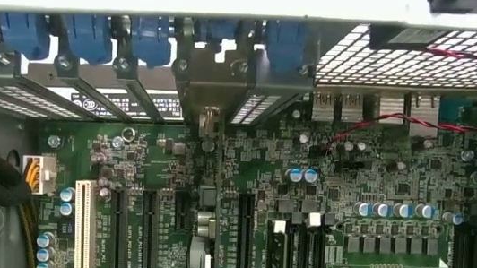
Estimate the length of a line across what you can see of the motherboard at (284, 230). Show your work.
True size ~ 27.4 cm
Edges: (39, 216), (454, 241)
Size in the image = sqrt((454 - 39)**2 + (241 - 216)**2) = 416 px
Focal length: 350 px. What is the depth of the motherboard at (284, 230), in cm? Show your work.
Depth = focal length * true size / size in the image = 350 * 27.4 / 416 = 23.1 cm
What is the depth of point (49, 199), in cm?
23.0
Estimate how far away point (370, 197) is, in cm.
23.0
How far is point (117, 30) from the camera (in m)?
0.114
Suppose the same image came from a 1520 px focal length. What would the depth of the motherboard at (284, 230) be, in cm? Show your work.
Depth = focal length * true size / size in the image = 1520 * 27.4 / 416 = 100.1 cm
